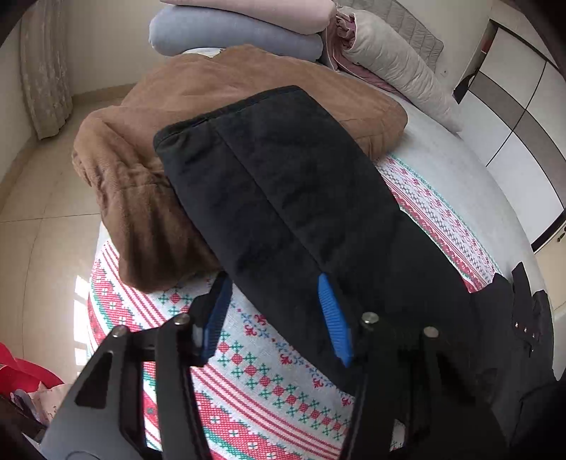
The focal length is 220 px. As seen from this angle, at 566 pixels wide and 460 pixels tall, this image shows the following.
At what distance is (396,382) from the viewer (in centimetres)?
4.1

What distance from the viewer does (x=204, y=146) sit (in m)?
0.122

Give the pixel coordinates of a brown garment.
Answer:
(142,170)

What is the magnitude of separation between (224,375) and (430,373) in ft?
0.381

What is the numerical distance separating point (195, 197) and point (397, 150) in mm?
408

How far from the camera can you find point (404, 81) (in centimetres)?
75.8

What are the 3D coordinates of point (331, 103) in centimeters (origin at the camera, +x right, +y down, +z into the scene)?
(8.7, -18.5, 28.6)

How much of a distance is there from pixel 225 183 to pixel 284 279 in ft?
0.211

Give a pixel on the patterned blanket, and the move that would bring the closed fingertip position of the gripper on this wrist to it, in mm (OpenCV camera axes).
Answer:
(255, 382), offset (-12, 65, -19)

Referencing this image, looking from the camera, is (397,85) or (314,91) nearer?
(314,91)

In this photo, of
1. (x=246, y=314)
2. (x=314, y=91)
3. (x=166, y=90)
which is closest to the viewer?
(x=246, y=314)

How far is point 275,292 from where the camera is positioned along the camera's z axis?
0.381 feet

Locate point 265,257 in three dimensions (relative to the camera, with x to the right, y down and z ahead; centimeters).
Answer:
(-0.5, 1.7, 12.0)

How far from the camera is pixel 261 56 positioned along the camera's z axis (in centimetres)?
36.4

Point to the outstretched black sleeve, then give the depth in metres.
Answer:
(283, 198), 0.131 metres

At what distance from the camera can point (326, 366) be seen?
0.349ft

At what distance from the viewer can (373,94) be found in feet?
1.280

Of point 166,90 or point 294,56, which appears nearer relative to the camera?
point 166,90

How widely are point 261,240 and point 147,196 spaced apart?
74mm

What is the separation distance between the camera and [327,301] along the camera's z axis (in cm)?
9.7
